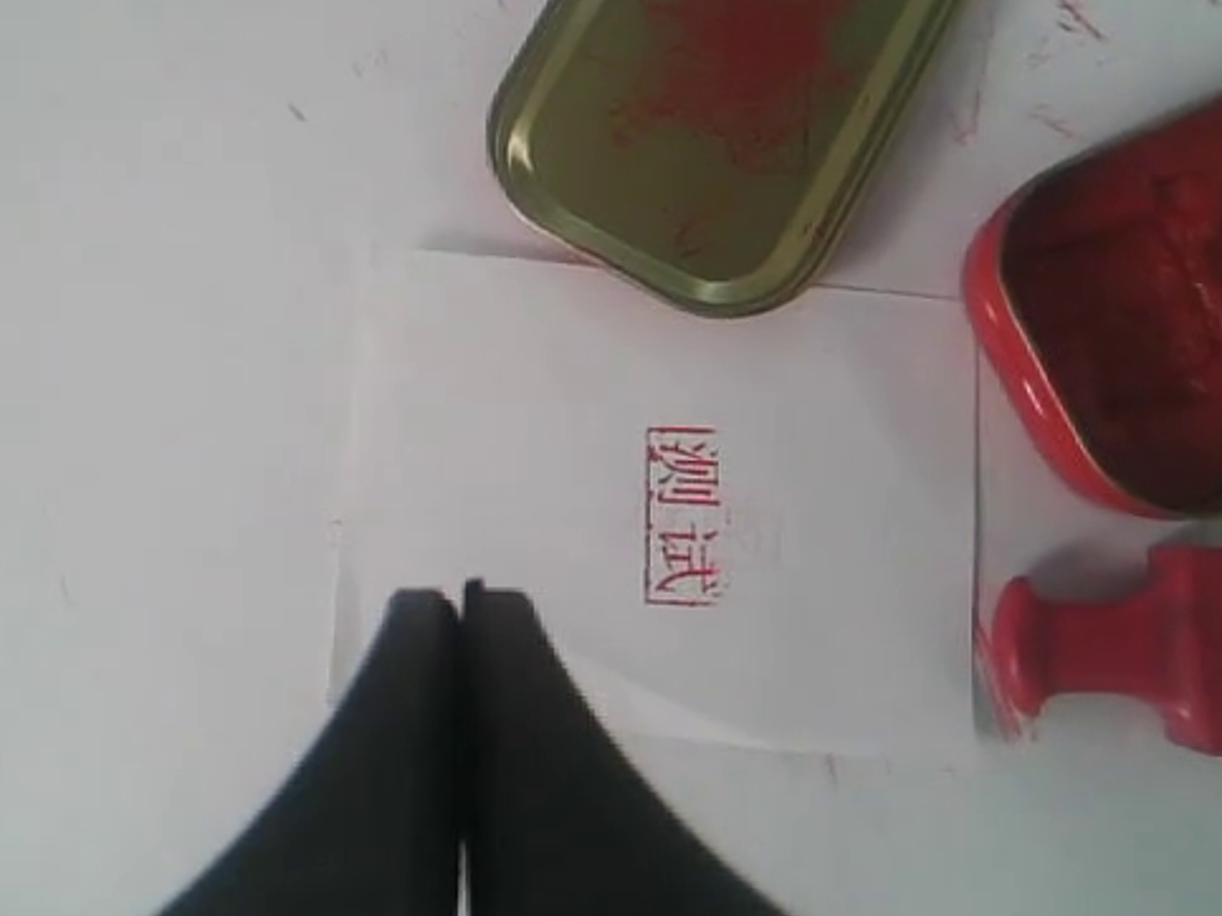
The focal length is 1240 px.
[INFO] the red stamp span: 40 mm.
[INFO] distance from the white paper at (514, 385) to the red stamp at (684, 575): 58 mm.
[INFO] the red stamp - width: 17 mm.
